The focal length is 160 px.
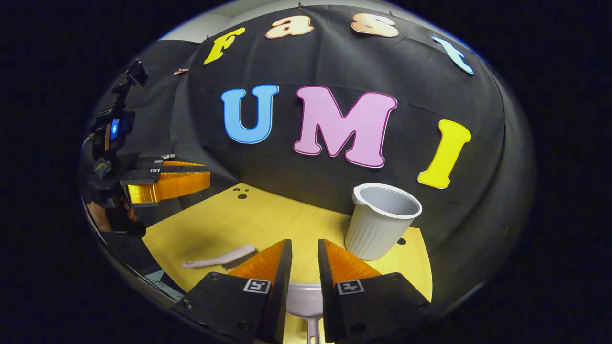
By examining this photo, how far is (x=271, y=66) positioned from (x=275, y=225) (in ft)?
2.360

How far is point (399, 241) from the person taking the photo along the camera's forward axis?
0.477 meters

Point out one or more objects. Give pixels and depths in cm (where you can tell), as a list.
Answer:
- matching dustpan [303,301]
- yellow tabletop [248,215]: 59.7 cm
- pale pink small broom [220,259]: 31.6 cm
- white ribbed garbage bin [380,224]: 35.3 cm

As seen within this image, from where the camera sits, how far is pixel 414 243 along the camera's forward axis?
1.494 feet

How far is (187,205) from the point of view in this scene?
710mm

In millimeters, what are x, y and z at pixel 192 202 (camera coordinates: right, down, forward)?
(-683, 183, 713)

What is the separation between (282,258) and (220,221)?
0.558m

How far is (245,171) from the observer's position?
2.527ft

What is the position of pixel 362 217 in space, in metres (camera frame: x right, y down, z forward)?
(0.159, 0.137, 0.406)

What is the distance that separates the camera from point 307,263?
15.69 inches

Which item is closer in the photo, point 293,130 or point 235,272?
point 235,272

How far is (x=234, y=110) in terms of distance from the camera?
587mm

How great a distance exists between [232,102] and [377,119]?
61.5 centimetres

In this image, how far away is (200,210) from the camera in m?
0.564

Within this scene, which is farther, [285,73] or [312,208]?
[312,208]

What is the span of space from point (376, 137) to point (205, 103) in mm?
850

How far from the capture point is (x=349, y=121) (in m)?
0.481

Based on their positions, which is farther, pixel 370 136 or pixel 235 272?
pixel 370 136
